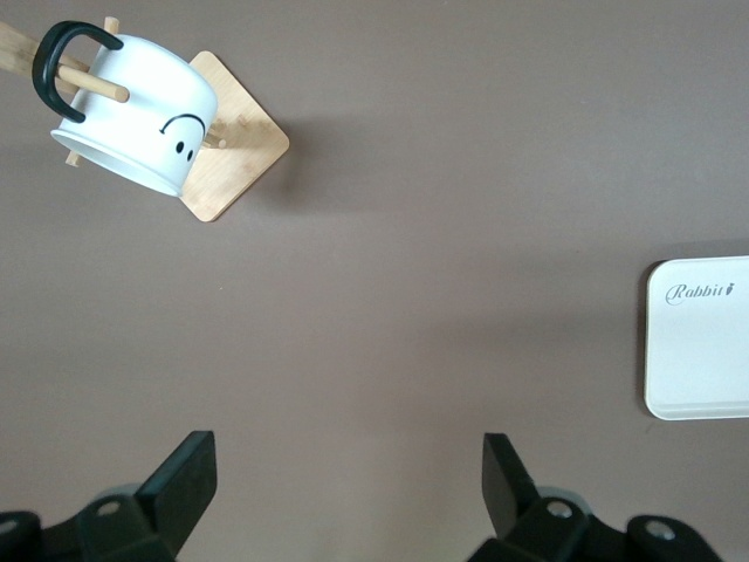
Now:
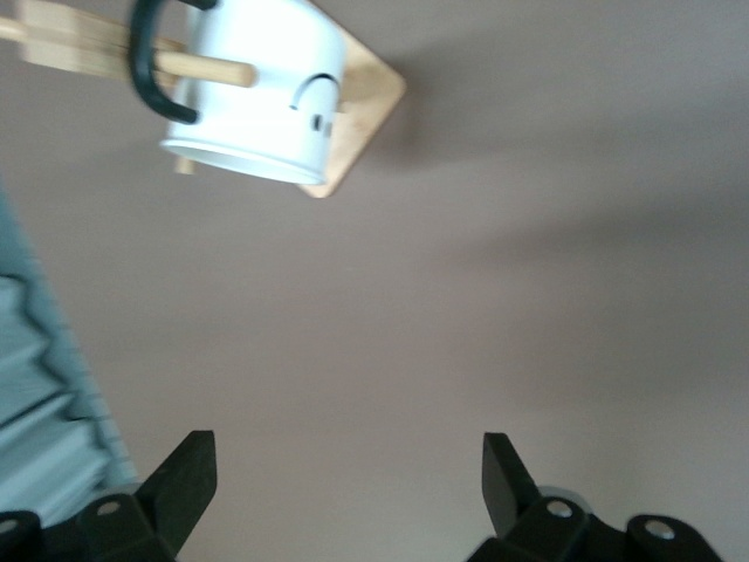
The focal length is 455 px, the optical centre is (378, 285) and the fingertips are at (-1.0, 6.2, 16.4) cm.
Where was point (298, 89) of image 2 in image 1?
[169, 120]
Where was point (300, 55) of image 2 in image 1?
[175, 96]
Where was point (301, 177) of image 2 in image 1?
[163, 185]
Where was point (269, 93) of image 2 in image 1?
[142, 114]
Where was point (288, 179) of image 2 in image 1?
[158, 189]
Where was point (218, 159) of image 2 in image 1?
[97, 157]
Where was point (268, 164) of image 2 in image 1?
[135, 168]
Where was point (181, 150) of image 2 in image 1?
[69, 142]
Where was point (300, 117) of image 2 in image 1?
[165, 139]
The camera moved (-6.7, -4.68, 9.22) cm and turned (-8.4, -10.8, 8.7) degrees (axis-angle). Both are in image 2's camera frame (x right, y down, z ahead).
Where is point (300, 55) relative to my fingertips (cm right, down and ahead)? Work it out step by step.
Same point in image 1: (175, 96)
Lens distortion: small
Corrected for the turn = (175, 96) rotated by (8.4, 10.8, -8.7) degrees = (230, 57)
Disparity in x = 230 − 300 = -70 px
Pixels from centre = 230 − 378 = -148 px
Depth = (focal length × move right − pixels from centre × move ahead) ÷ disparity = (455 × (-6.7) − (-148) × 9.22) ÷ (-70) = (-3048.5 − (-1364.56)) ÷ (-70) = -1683.94 ÷ (-70) = 24.1 cm
Right of the camera = (x − centre x) × depth ÷ focal length = (300 − 378) × 24.1 ÷ 455 = -4.1 cm
Down from the camera = (y − centre y) × depth ÷ focal length = (55 − 285) × 24.1 ÷ 455 = -12.2 cm
From the fingertips = (right, down, depth) − fingertips = (-4.1, -12.2, 24.1) − (-1.0, 6.2, 16.4) = (-3.1, -18.4, 7.7) cm
Is that point where the fingertips would close? no
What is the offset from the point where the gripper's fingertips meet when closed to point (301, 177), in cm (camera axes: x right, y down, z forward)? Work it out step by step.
Same point in image 1: (163, 185)
Lens distortion: small
Corrected for the turn = (163, 185) rotated by (8.4, 10.8, -8.7) degrees = (238, 149)
Disparity in x = 238 − 301 = -63 px
Pixels from centre = 238 − 378 = -140 px
Depth = (focal length × move right − pixels from centre × move ahead) ÷ disparity = (455 × (-6.7) − (-140) × 9.22) ÷ (-63) = (-3048.5 − (-1290.8)) ÷ (-63) = -1757.7 ÷ (-63) = 27.9 cm
Right of the camera = (x − centre x) × depth ÷ focal length = (301 − 378) × 27.9 ÷ 455 = -4.7 cm
Down from the camera = (y − centre y) × depth ÷ focal length = (177 − 285) × 27.9 ÷ 455 = -6.6 cm
From the fingertips = (right, down, depth) − fingertips = (-4.7, -6.6, 27.9) − (-1.0, 6.2, 16.4) = (-3.7, -12.8, 11.5) cm
Is that point where the fingertips would close? no
